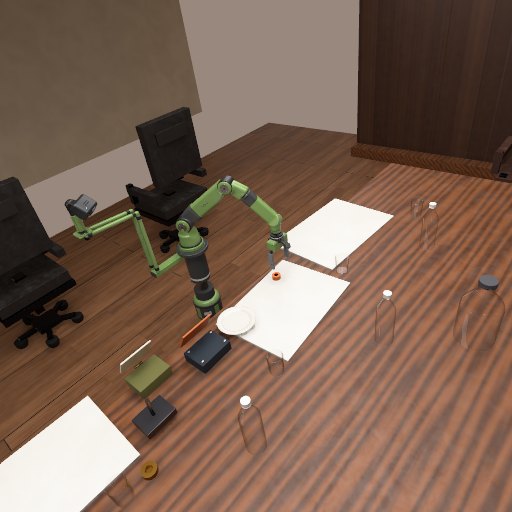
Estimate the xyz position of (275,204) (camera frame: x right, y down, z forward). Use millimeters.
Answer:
(209, -552, 4217)

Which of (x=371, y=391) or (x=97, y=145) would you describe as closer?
(x=371, y=391)

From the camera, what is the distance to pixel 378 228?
2.245m

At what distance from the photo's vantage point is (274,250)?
1.855 metres

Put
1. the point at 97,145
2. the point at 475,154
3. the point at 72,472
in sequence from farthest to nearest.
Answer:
the point at 97,145 > the point at 475,154 > the point at 72,472

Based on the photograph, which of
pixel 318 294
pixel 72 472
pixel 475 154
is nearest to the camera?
pixel 72 472

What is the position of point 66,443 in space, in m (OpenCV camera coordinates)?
(-0.684, 0.676, 1.419)

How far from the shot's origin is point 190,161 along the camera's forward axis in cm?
333.5

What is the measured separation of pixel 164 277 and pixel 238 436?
2239 mm

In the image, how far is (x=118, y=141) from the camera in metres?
6.406

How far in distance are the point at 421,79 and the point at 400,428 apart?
3885 millimetres

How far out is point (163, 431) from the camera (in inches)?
55.86

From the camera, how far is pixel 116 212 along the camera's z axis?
456.9 centimetres

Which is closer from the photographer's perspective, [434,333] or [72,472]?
[72,472]

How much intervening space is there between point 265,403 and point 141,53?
6374 millimetres

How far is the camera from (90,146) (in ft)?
19.949

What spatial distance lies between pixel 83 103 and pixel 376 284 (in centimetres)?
555.2

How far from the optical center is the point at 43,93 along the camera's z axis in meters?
5.367

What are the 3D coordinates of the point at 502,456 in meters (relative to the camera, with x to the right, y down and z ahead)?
(0.753, 0.612, 1.201)

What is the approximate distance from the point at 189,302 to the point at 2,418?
4.622ft

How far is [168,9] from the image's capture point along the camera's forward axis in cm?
637.4

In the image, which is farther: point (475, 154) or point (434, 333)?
point (475, 154)

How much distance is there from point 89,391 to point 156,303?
0.839 meters
